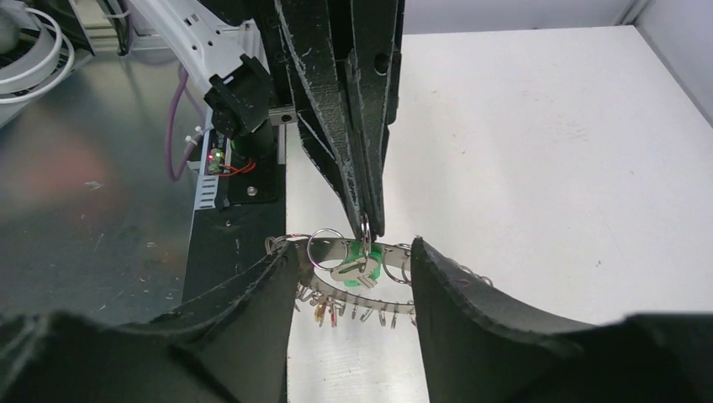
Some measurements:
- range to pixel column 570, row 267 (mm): 469
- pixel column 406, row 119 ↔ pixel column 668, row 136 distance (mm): 421
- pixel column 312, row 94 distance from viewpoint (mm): 171
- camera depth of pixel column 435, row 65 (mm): 652
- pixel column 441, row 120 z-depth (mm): 589
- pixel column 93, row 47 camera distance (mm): 626
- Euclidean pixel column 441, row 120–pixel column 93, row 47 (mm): 612
